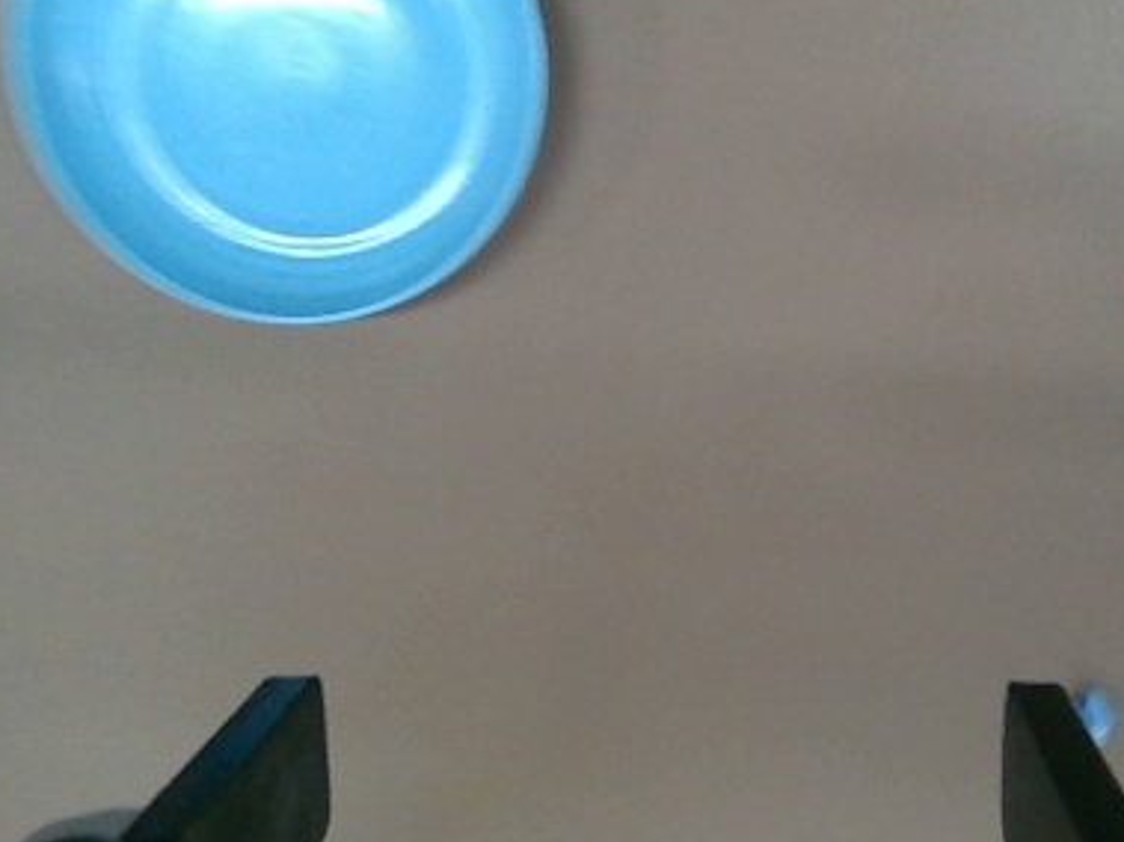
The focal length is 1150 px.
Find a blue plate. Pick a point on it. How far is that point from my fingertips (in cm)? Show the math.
Where the fingertips would meet: at (663, 746), depth: about 16.4 cm
Blue plate: at (274, 48), depth: about 45.1 cm
Forward = object depth - fingertip depth = 45.1 - 16.4 = 28.7 cm
Right of the fingertips: about -17.1 cm
Down from the fingertips: about -16.6 cm
Total distance = sqrt(forward^2 + right^2 + down^2) = sqrt(28.7^2 + (-17.1)^2 + (-16.6)^2) = 37.3 cm
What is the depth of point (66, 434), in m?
0.486
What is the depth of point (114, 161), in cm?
45.0
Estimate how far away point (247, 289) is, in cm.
45.8
